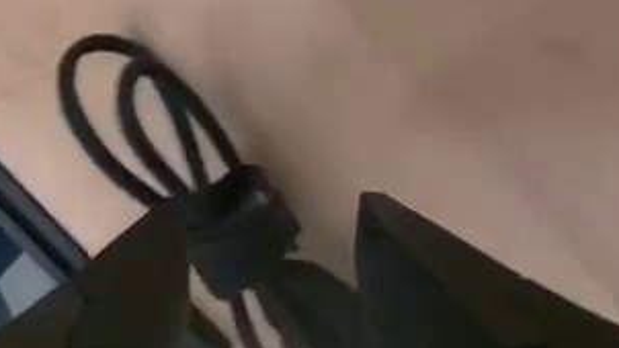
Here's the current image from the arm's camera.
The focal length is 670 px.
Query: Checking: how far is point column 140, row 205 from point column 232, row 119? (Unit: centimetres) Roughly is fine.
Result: That's roughly 4 cm.
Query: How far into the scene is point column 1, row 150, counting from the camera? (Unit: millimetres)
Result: 167 mm or so.
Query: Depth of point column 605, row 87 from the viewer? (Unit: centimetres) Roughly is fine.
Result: 11 cm, roughly.
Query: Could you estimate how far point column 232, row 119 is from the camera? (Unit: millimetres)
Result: The depth is 138 mm.
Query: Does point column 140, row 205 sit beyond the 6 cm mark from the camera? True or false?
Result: True
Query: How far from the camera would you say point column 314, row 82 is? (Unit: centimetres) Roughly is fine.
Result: I'd estimate 13 cm.
